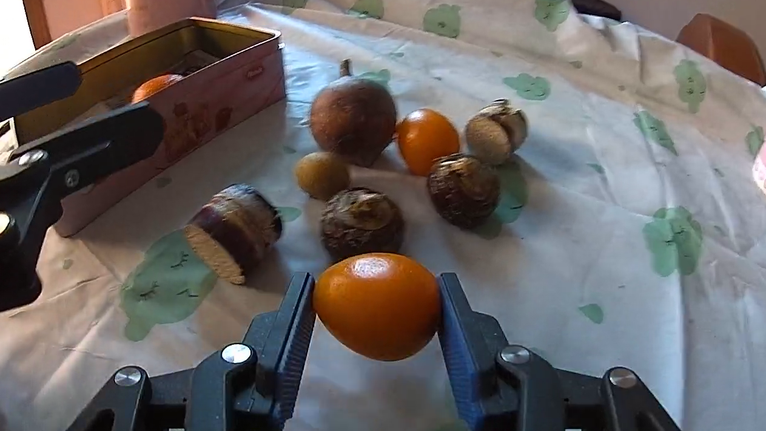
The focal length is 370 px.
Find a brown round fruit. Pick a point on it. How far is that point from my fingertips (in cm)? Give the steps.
Where the fingertips would meet: pixel (374, 288), depth ≈ 12.9 cm
Brown round fruit: pixel (352, 114), depth ≈ 18.5 cm
Forward = object depth − fingertip depth = 18.5 − 12.9 = 5.6 cm
Right of the fingertips ≈ -1.1 cm
Down from the fingertips ≈ -7.2 cm
Distance = √(forward² + right² + down²) = √(5.6² + (-1.1)² + (-7.2)²) = 9.2 cm
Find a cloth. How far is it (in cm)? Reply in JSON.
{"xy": [632, 243], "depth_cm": 16.3}
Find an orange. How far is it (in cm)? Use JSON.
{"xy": [379, 303], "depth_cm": 9.8}
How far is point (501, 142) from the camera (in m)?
0.20
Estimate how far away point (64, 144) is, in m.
0.08
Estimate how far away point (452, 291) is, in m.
0.10
